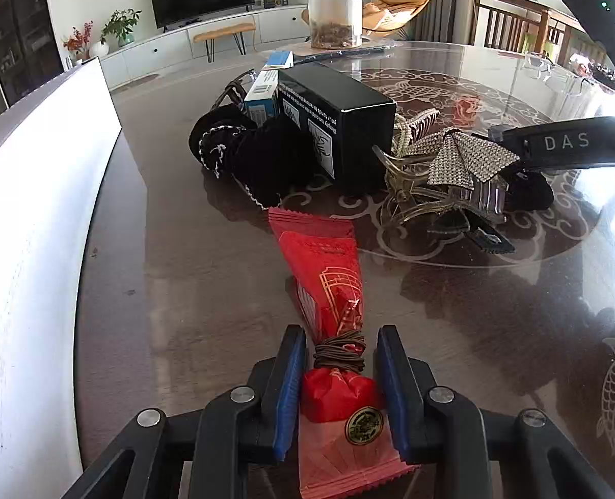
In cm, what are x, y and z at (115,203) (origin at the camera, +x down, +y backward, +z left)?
(-3.7, -21.3, 15.3)

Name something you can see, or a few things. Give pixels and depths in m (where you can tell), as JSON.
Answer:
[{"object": "round gold seal", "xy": [364, 424], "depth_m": 0.088}, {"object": "glass-topped table", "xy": [473, 312]}, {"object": "red snack packet", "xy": [333, 306], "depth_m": 0.114}, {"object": "brown elastic band", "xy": [341, 352]}, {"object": "black box", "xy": [341, 118], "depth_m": 0.147}, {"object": "clear jar", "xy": [334, 12]}]

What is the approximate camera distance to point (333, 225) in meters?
0.141

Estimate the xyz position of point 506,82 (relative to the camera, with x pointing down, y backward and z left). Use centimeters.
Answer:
(-25.9, -35.5, -29.4)

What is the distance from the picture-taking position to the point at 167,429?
0.066 meters

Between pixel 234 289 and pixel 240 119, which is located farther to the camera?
pixel 240 119

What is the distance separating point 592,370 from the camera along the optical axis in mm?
98

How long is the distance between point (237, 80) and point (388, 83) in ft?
0.564

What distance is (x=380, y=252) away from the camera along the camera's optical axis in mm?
160

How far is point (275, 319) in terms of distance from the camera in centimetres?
13.9

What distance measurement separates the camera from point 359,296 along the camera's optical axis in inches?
4.60

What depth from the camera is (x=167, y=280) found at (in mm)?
159

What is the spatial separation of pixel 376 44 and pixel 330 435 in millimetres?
537

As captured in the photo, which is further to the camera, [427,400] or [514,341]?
[514,341]

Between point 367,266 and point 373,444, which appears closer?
point 373,444

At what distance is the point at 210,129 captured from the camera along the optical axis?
0.618 ft

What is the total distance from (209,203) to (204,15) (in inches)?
113.32

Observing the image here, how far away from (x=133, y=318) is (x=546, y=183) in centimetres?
25.9
